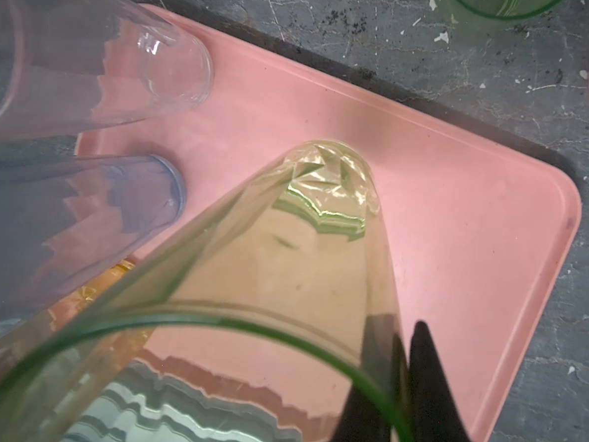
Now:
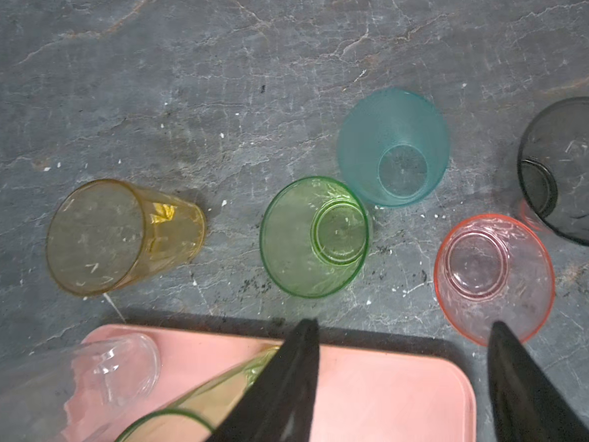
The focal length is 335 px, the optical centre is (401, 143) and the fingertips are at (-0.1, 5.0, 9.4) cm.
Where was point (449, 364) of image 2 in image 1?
[563, 177]
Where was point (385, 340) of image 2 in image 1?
[492, 132]
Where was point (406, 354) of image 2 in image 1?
[517, 152]
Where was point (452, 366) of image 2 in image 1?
[565, 180]
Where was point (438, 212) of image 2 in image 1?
out of view
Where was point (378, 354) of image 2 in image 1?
[483, 142]
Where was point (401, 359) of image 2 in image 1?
[507, 156]
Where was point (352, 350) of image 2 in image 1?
[455, 128]
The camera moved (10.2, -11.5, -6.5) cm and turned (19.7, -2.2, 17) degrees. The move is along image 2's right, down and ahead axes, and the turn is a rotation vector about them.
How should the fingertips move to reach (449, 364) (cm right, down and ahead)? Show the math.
In image 1: (563, 177)
Lens distortion: small
Corrected for the turn = (563, 177) rotated by (-19.7, 2.2, -17) degrees = (613, 244)
Parallax in x = 613 - 449 = 164 px
Pixels from centre = 613 - 401 = 212 px
Depth = (focal length × move right - pixels from centre × move ahead) / parallax = (335 × 10.2 - 212 × (-6.5)) / 164 = (3417 - (-1378)) / 164 = 4795 / 164 = 29.2 cm
Right of the camera ≈ 4.2 cm
Down from the camera ≈ 18.0 cm
Offset = (right, down, depth) - fingertips = (4.2, 18.0, 29.2) - (-0.1, 5.0, 9.4) = (4.3, 13.0, 19.8) cm
If I closed now, would that point be between the fingertips? no
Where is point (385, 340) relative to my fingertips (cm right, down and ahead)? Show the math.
In image 1: (492, 132)
Lens distortion: small
Corrected for the turn = (492, 132) rotated by (-19.7, 2.2, -17) degrees = (519, 219)
Parallax in x = 519 - 385 = 134 px
Pixels from centre = 519 - 401 = 118 px
Depth = (focal length × move right - pixels from centre × move ahead) / parallax = (335 × 10.2 - 118 × (-6.5)) / 134 = (3417 - (-767)) / 134 = 4184 / 134 = 31.2 cm
Right of the camera ≈ -1.5 cm
Down from the camera ≈ 17.1 cm
Offset = (right, down, depth) - fingertips = (-1.5, 17.1, 31.2) - (-0.1, 5.0, 9.4) = (-1.4, 12.1, 21.8) cm
If I closed now, would that point be between the fingertips? no
